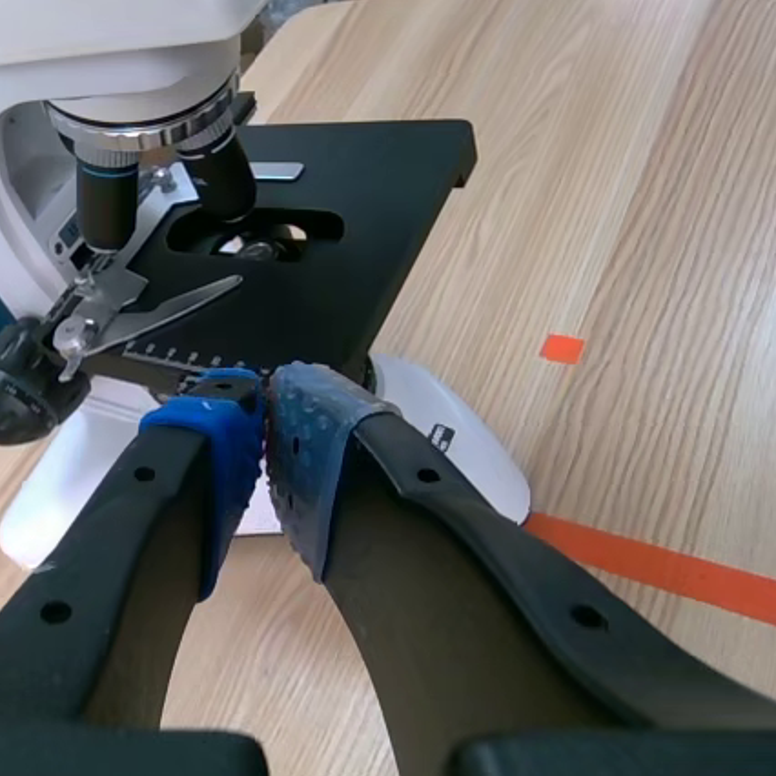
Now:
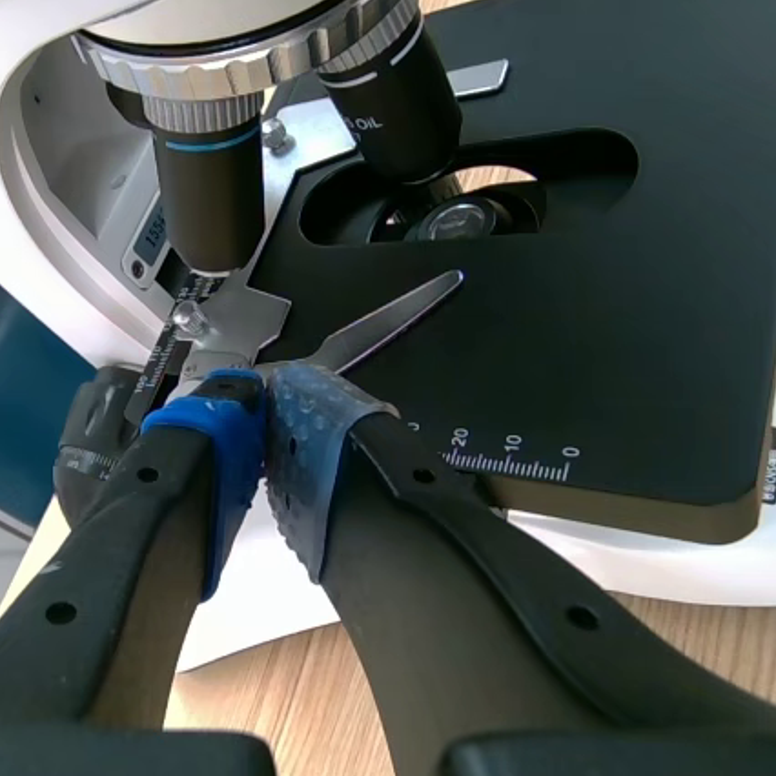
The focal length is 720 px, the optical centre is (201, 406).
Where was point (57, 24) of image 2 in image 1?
[35, 94]
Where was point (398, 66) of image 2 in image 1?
[217, 153]
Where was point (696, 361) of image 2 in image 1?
[332, 333]
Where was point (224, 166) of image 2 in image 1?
[116, 187]
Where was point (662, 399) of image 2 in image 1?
[312, 349]
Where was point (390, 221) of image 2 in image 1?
[223, 246]
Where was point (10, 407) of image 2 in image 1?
out of view
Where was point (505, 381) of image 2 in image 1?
[246, 334]
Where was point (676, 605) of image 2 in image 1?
hidden
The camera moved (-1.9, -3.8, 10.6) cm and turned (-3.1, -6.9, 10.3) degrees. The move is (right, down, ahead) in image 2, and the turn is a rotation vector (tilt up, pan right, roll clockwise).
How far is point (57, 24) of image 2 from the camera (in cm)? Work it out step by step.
In image 1: (35, 94)
Lens distortion: small
Without the rotation = (35, 94) rotated by (3.1, 6.9, -10.3) degrees = (65, 83)
Parallax in y = 83 - 24 = 59 px
Pixels from centre = 83 - 406 = -323 px
Depth = (focal length * move down - pixels from centre * move ahead) / parallax = (720 * (-3.8) - (-323) * 10.6) / 59 = (-2736 - (-3423.8)) / 59 = 687.8 / 59 = 11.7 cm
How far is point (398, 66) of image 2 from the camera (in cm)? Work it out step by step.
In image 1: (217, 153)
Lens distortion: small
Without the rotation = (217, 153) rotated by (3.1, 6.9, -10.3) degrees = (255, 100)
Parallax in x = 255 - 398 = -143 px
Pixels from centre = 255 - 201 = 54 px
Depth = (focal length * move right - pixels from centre * move ahead) / parallax = (720 * (-1.9) - 54 * 10.6) / (-143) = (-1368 - 572.4) / (-143) = -1940.4 / (-143) = 13.6 cm
